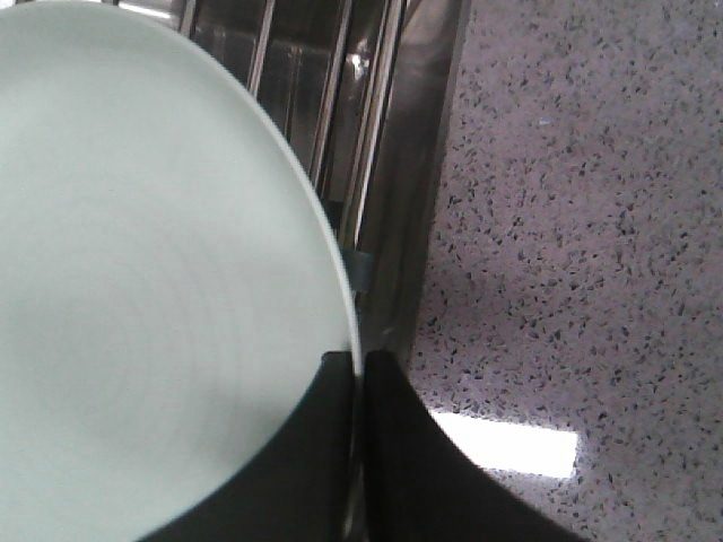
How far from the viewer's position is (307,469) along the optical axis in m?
0.073

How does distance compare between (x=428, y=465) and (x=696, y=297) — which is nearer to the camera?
(x=428, y=465)

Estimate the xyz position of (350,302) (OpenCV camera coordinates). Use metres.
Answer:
(-0.002, 0.011, 0.128)

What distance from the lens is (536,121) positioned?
198 millimetres

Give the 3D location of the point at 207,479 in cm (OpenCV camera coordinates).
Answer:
(-4.1, 6.1, 15.1)

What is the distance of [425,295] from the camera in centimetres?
19.0

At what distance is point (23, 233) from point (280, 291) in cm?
8.1

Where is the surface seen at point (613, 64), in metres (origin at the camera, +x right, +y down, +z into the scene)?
(0.091, -0.067, 0.202)

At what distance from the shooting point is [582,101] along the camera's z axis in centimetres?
20.0

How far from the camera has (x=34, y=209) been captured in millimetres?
161

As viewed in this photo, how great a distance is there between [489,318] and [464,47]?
95 mm

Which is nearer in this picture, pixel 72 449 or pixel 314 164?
pixel 72 449

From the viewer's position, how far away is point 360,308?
0.663 ft

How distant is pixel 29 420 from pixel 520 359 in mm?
153

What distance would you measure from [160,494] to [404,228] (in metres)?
0.114

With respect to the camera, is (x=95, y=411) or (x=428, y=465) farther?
(x=95, y=411)

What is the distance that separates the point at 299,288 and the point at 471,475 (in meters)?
0.075

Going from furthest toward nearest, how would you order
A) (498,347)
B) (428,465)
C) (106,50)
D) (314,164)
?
1. (314,164)
2. (498,347)
3. (106,50)
4. (428,465)

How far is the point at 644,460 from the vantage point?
0.196m

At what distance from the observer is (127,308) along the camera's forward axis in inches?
6.16

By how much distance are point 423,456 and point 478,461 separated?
0.122m

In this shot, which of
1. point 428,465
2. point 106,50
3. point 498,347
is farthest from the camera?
point 498,347

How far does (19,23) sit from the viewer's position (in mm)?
141
